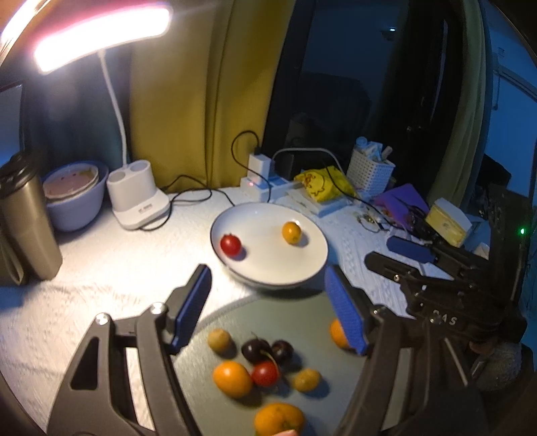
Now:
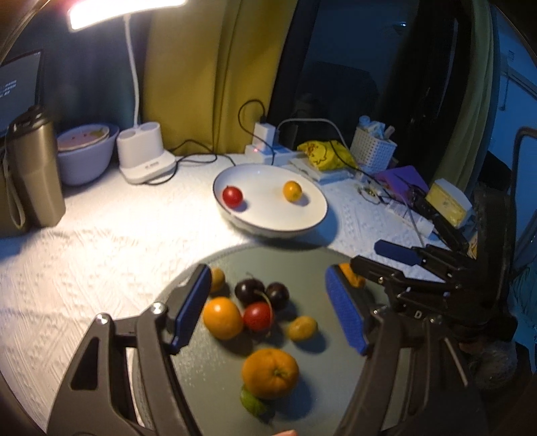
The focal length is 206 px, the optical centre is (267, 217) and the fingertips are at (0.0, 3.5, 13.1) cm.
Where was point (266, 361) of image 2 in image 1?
[275, 417]
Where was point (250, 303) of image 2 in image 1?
[257, 362]
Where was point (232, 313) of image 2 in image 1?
[242, 375]
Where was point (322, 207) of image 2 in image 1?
[323, 250]
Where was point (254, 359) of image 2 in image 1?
[265, 415]
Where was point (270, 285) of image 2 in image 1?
[275, 343]
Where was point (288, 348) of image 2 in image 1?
[294, 398]
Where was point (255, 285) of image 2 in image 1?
[261, 345]
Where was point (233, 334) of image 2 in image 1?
[244, 393]
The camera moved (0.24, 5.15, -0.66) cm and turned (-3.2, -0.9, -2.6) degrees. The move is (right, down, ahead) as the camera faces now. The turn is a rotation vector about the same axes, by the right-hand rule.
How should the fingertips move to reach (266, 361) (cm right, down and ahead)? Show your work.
In image 1: (275, 417)
Lens distortion: too large to triangulate
Depth by eye ~ 11.9 cm
Right of the camera ~ -0.1 cm
Down from the camera ~ 10.2 cm
From the fingertips = (right, down, depth) - fingertips = (-0.1, 10.2, 11.9) - (0.0, 3.5, 13.1) = (-0.1, 6.7, -1.2) cm
Between the fingers? no
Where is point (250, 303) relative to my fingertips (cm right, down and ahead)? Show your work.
In image 1: (257, 362)
Lens distortion: too large to triangulate
Depth by eye ~ 17.5 cm
Right of the camera ~ -1.5 cm
Down from the camera ~ 7.8 cm
From the fingertips = (right, down, depth) - fingertips = (-1.5, 7.8, 17.5) - (0.0, 3.5, 13.1) = (-1.5, 4.3, 4.4) cm
Between the fingers? no
